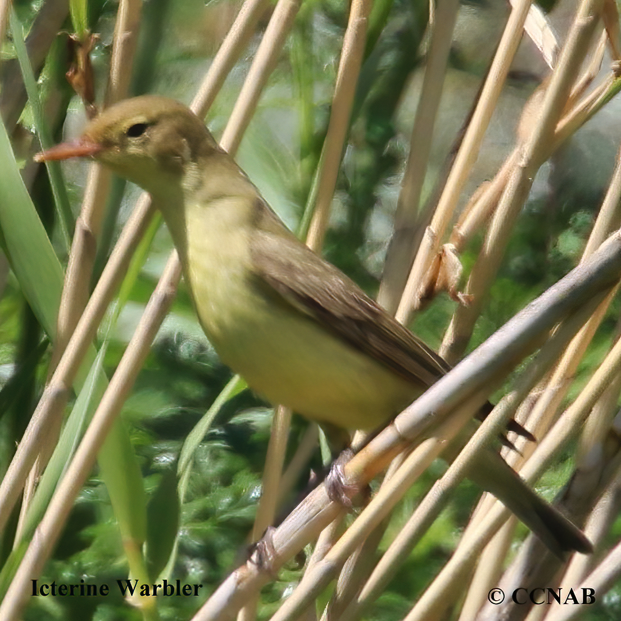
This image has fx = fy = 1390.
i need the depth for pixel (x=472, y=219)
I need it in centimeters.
27.8 centimeters
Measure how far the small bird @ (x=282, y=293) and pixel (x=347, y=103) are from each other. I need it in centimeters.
3.9 centimeters
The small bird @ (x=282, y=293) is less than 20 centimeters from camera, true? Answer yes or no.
no
